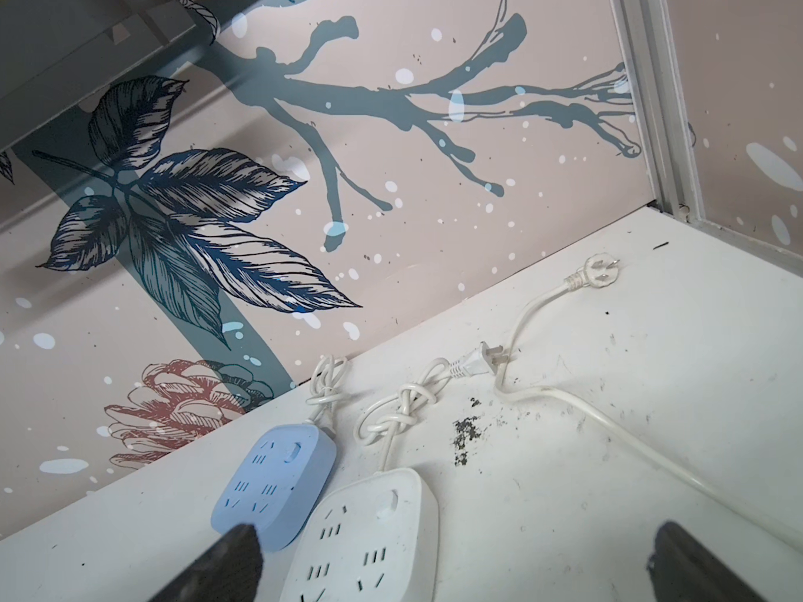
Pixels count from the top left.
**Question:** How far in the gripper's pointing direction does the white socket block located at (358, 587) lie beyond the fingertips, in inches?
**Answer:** 3.1 in.

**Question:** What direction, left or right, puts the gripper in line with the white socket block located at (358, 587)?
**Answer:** Left.

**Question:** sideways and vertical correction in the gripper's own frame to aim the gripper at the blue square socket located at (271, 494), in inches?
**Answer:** 5.9 in left, 7.3 in down.

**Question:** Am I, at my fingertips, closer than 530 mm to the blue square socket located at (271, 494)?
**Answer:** Yes.

